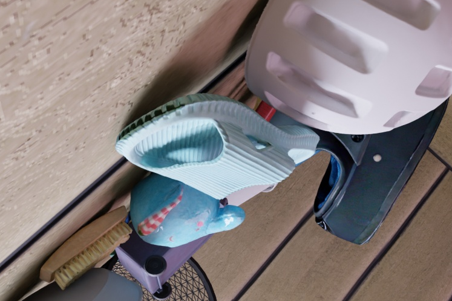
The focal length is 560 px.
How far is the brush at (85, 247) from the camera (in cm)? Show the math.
Opposite edges: (39, 278), (127, 214)
Actual size across the line of sight ≈ 12.3 cm
Size in the image = √((127 − 39)² + (278 − 214)²) = 109 px
Depth = focal length × actual size / size in the image = 560 × 12.3 / 109 = 63.2 cm
